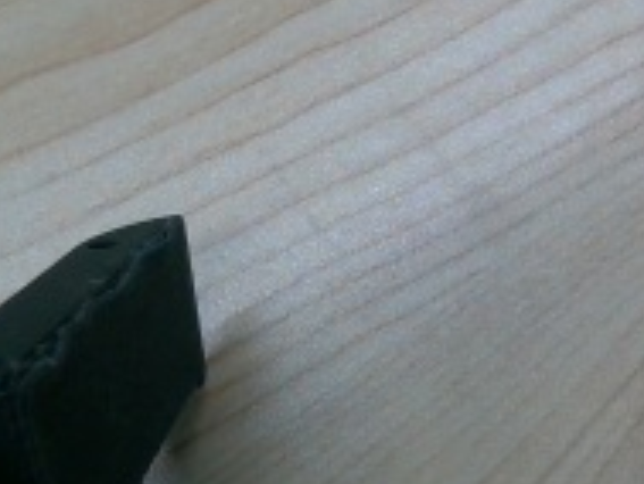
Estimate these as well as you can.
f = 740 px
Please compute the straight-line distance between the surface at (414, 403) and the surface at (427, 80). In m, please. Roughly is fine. Best guess: 0.05 m.
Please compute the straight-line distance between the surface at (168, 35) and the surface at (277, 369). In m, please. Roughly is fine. Best guess: 0.06 m.
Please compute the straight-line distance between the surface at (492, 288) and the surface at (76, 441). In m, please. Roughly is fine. Best guess: 0.06 m.
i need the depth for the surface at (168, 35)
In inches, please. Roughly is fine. Approximately 5 in.
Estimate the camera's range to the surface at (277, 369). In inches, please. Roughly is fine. Its depth is about 4 in.
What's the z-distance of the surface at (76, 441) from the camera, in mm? Around 71 mm.
